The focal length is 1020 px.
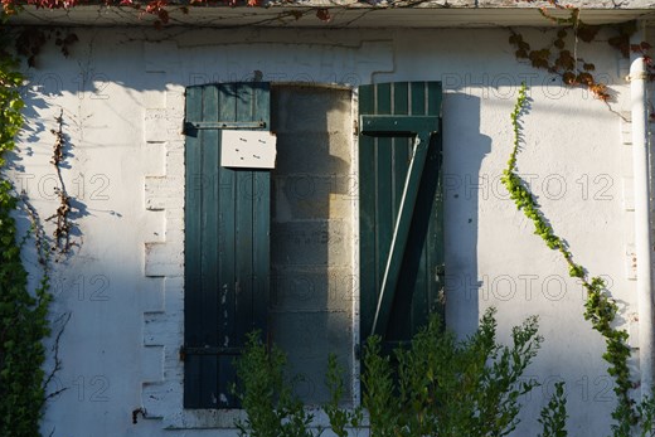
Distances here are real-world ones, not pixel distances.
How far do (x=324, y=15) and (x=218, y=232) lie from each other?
1.51m

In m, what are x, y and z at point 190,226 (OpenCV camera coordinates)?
(-0.87, 0.05, 6.50)

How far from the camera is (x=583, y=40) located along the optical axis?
22.2 ft

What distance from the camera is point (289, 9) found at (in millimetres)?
6282

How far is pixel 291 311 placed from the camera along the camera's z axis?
6636 mm

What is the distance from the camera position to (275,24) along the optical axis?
6.57 m

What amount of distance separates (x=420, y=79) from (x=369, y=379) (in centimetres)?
281

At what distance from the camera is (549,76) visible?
265 inches

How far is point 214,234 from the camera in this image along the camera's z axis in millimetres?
6482

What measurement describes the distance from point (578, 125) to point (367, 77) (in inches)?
56.2

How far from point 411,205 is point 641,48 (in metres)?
1.85

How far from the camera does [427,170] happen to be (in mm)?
6523

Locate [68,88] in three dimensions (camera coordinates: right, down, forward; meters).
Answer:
(-1.67, -0.84, 6.58)

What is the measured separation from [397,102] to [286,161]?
82 cm

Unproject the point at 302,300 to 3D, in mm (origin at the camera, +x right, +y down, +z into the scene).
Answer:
(-160, 533, 6641)

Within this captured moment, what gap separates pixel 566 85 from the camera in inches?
265

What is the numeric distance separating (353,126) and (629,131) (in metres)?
1.82

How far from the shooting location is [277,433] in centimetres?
429
